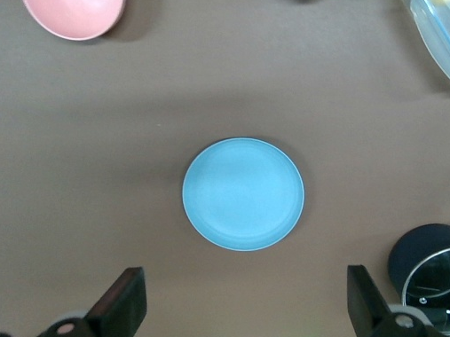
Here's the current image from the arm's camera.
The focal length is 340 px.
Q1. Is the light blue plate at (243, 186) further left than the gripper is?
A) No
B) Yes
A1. B

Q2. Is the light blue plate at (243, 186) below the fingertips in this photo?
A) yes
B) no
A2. B

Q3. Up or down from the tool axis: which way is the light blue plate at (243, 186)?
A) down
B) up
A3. A

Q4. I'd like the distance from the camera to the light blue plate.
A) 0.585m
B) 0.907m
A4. A

